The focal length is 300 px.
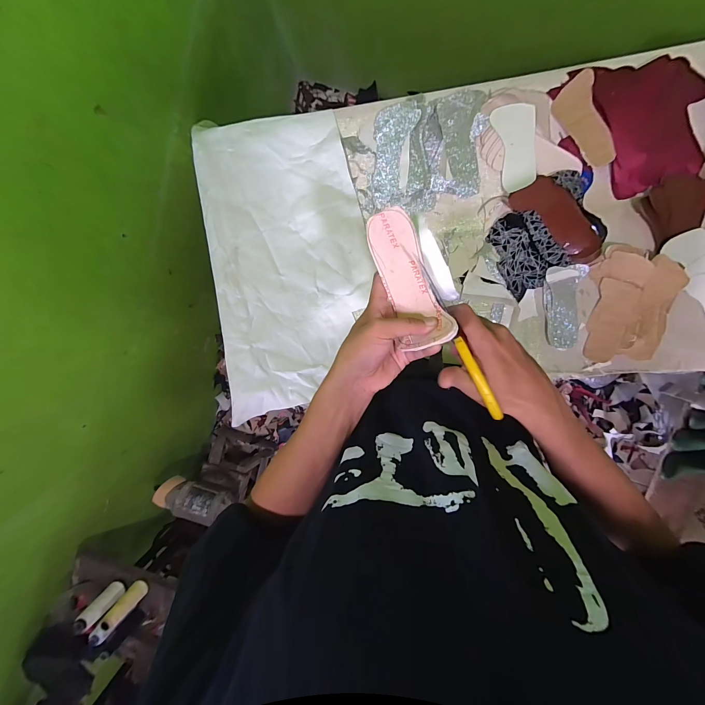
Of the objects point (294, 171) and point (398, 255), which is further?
point (294, 171)

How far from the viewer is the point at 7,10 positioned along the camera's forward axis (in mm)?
449

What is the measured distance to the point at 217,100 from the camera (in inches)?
35.97

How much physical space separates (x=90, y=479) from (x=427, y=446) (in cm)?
102.4

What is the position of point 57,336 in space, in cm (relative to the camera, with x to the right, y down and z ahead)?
(-65.7, -3.5, 67.0)

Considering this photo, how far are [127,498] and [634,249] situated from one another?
1569 mm

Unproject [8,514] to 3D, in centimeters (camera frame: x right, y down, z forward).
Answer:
(-75.7, 35.6, 66.1)

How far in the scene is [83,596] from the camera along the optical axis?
0.808 m

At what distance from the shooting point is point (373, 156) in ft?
2.069

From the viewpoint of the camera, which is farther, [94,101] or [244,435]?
[244,435]

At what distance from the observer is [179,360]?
1.137 m

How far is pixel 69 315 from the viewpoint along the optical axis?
2.245 feet

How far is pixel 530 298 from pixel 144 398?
3.808 feet

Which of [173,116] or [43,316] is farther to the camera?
[173,116]

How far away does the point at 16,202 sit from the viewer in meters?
0.538

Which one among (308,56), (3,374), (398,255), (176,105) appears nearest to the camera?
(398,255)

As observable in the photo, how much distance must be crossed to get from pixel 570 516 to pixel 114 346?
40.06 inches

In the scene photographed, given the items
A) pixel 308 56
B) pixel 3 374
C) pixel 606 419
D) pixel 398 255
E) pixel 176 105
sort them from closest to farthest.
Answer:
1. pixel 398 255
2. pixel 3 374
3. pixel 176 105
4. pixel 308 56
5. pixel 606 419

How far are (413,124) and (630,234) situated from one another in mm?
479

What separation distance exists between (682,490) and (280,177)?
170.1 cm

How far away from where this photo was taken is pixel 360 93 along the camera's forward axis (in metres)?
1.277

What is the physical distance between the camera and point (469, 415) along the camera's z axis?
0.364m

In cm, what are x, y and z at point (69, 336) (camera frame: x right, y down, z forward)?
(-65.5, -3.7, 69.8)
